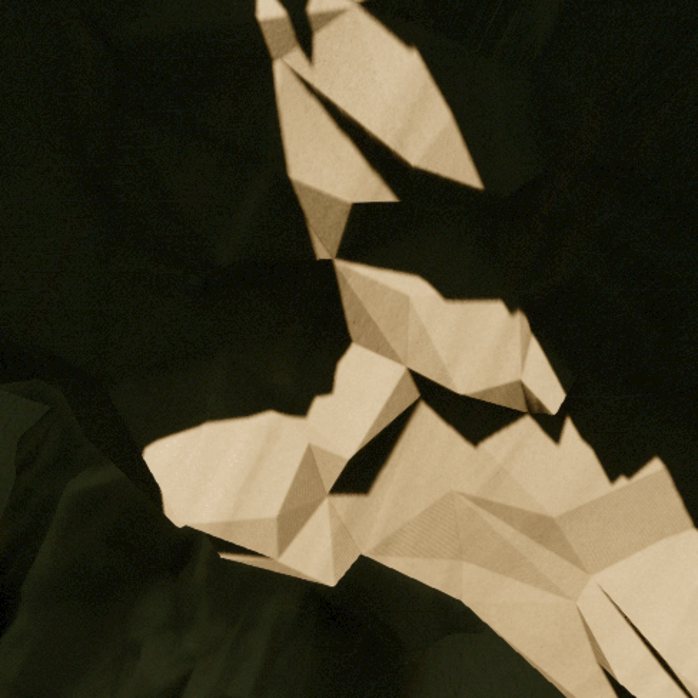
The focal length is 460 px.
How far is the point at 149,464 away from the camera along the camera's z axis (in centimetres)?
389

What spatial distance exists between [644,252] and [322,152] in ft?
7.67

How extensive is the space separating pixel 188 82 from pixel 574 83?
257cm

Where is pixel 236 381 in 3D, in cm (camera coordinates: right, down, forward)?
(-98, 28, 397)

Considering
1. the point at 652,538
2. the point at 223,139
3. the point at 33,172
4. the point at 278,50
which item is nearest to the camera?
the point at 278,50

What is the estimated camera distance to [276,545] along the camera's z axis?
4.01m

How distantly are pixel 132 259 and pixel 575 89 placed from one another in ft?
11.5

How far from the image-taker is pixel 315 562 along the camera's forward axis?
13.6 ft

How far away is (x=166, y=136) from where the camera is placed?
11.2 ft

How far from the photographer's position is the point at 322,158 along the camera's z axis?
10.4 feet

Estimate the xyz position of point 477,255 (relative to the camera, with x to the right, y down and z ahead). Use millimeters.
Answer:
(995, -727, 3607)

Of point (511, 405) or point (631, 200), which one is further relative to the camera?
point (511, 405)

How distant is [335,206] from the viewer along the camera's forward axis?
3.29 meters

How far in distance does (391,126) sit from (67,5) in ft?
8.11

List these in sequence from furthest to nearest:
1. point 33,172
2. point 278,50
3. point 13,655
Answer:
point 13,655
point 33,172
point 278,50

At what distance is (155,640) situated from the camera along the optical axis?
359 inches

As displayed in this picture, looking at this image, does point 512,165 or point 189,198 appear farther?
point 189,198

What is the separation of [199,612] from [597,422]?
8.99 m

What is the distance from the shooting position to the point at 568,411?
12.9 ft

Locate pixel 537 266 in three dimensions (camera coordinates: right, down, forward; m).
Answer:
(1.43, -0.62, 3.54)

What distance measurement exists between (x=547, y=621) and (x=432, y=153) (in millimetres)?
4556

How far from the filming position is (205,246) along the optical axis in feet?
11.0

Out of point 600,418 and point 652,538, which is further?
point 652,538
